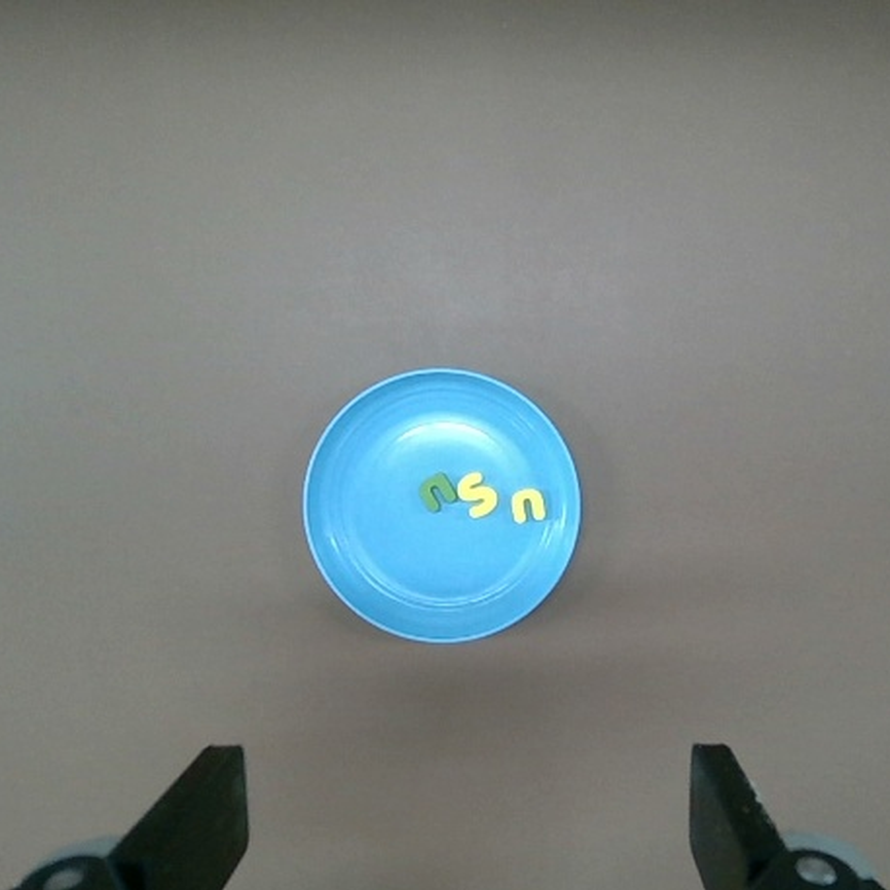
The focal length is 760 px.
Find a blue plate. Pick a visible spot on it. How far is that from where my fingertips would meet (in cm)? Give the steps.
Where the fingertips would meet: at (470, 761), depth ≈ 16.4 cm
Blue plate: at (376, 567), depth ≈ 55.9 cm
Forward = object depth - fingertip depth = 55.9 - 16.4 = 39.5 cm
Right of the fingertips ≈ -9.4 cm
Down from the fingertips ≈ 0.6 cm
Straight-line distance = sqrt(forward^2 + right^2 + down^2) = sqrt(39.5^2 + (-9.4)^2 + 0.6^2) = 40.6 cm
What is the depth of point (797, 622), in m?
0.579
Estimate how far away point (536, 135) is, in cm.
54.5
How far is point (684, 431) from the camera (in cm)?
56.5
